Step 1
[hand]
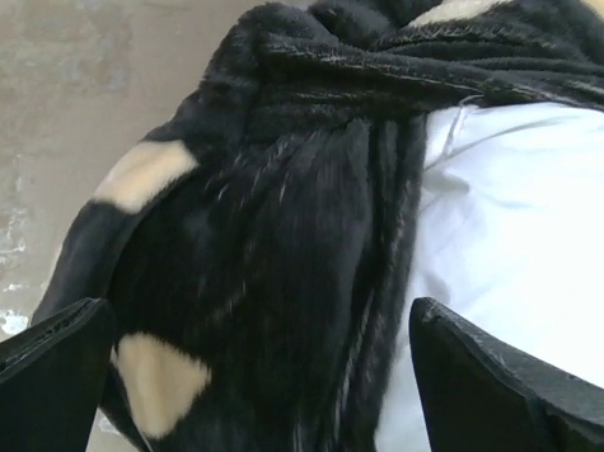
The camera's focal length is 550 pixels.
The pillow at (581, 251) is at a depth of 189 millimetres.
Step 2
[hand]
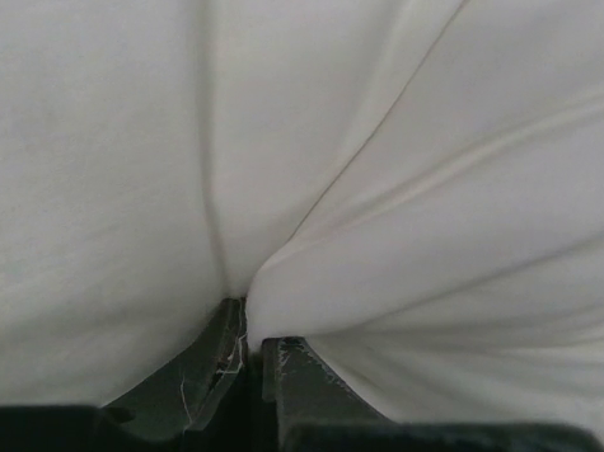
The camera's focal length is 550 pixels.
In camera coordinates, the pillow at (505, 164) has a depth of 139 millimetres.
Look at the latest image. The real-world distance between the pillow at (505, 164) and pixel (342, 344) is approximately 63 millimetres.
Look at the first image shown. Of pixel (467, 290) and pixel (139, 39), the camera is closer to pixel (467, 290).
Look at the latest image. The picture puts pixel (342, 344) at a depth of 145 millimetres.
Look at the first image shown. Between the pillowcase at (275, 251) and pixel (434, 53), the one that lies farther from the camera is pixel (434, 53).
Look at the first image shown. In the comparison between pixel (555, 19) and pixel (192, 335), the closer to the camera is pixel (192, 335).
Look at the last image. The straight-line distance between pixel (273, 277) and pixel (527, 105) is 78 millimetres.
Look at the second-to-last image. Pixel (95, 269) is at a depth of 187 millimetres.
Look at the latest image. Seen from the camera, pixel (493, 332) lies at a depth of 153 millimetres.
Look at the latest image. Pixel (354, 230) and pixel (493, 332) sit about 51 millimetres from each other.
